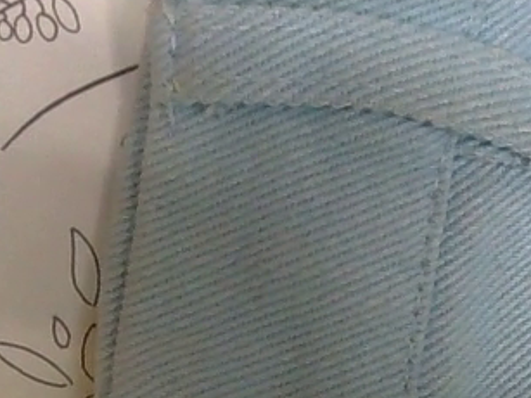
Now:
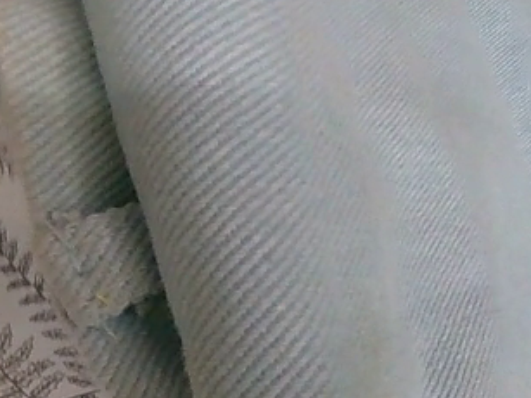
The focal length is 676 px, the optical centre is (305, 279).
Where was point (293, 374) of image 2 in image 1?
moved
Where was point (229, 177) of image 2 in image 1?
moved
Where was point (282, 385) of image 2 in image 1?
moved
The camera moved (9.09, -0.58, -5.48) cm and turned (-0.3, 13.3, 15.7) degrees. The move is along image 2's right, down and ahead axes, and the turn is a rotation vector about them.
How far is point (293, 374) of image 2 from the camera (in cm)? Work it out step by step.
Match in image 1: it moved, so can't triangulate
Depth by eye ≈ 7.7 cm
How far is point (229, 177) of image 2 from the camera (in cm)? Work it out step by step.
Match in image 1: it moved, so can't triangulate
Depth by eye ≈ 7.9 cm
